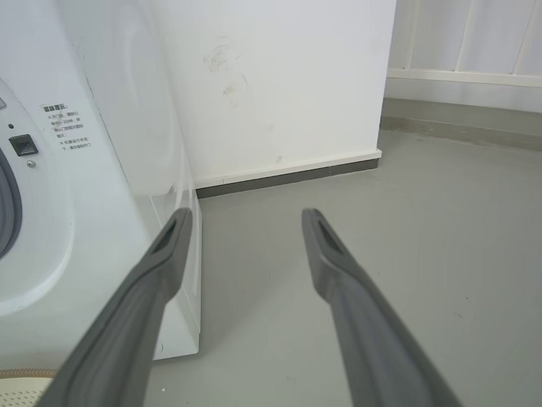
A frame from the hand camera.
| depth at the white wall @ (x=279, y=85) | 86 cm |
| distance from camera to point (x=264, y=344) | 58 cm |
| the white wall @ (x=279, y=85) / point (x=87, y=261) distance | 73 cm |
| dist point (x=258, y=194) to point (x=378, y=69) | 55 cm |
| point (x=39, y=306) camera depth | 38 cm |
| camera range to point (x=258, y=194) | 103 cm |
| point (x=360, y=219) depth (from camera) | 88 cm |
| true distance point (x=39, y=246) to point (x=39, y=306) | 11 cm |
